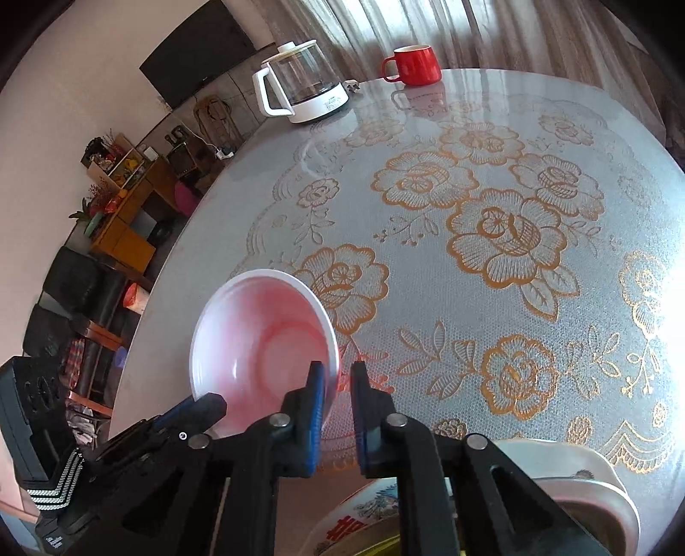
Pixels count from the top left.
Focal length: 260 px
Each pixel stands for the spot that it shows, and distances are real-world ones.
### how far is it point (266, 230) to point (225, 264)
~0.066 meters.

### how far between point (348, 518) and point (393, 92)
~0.610 meters.

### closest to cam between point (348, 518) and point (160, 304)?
Point (348, 518).

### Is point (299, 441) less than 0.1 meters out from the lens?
Yep.

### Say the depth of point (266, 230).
~0.301 meters.

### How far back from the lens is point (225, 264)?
~0.301 meters.

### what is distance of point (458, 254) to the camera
~0.191 meters.

